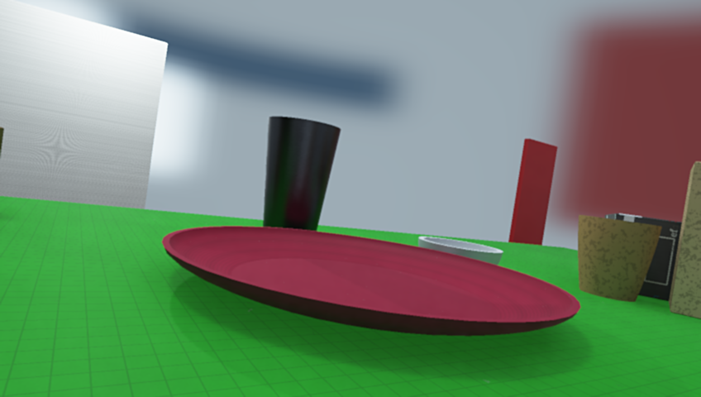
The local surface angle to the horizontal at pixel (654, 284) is 90 degrees.
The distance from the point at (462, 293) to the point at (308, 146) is 17.6 centimetres.
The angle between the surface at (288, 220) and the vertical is 5 degrees.
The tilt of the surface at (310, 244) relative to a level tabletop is 25 degrees.
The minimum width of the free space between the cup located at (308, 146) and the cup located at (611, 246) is 22.7 centimetres.
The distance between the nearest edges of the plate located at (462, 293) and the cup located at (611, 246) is 11.3 centimetres.
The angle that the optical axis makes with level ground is 1 degree.
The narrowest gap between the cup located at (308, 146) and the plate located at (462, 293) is 1.7 centimetres.
